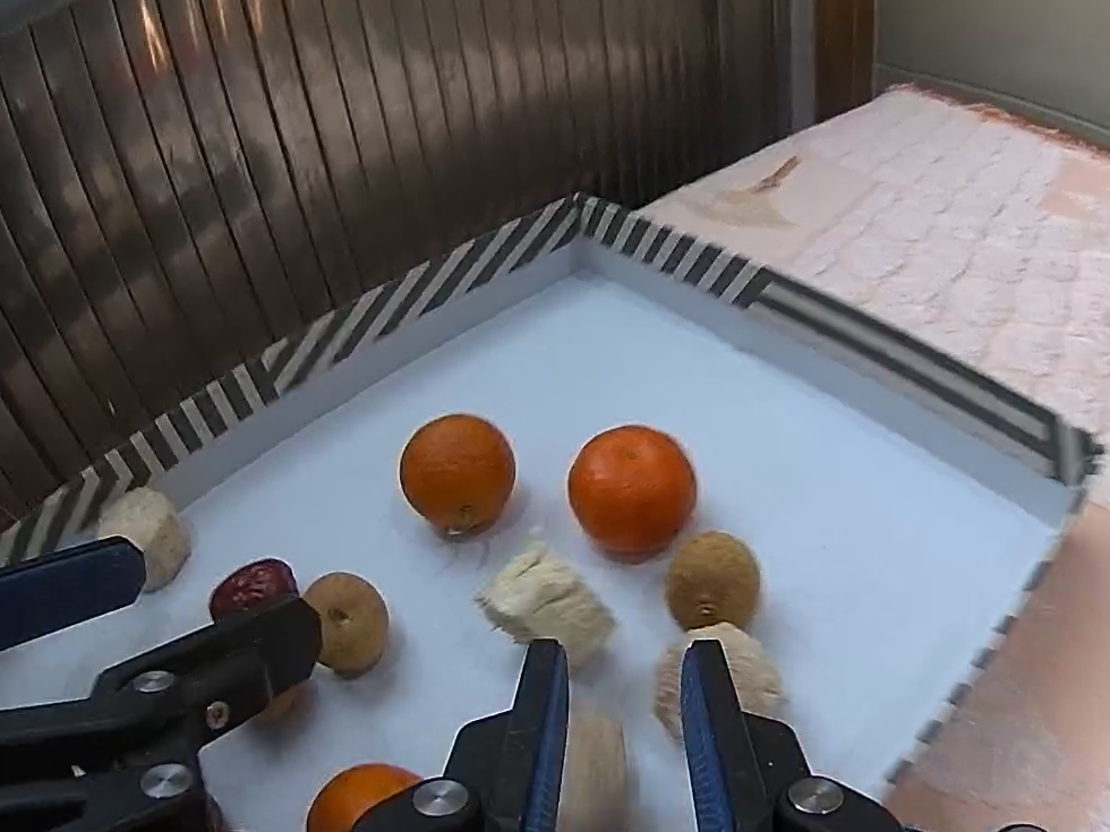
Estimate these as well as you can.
Always grabbing the rightmost remaining item in view, which of the brown round fruit seen at 458,472 or the small brown fruit seen at 716,580 gets picked second?
Options: the brown round fruit | the small brown fruit
the brown round fruit
Which side of the brown round fruit seen at 458,472 is the orange seen at 628,477 on, right or left?
Options: right | left
right
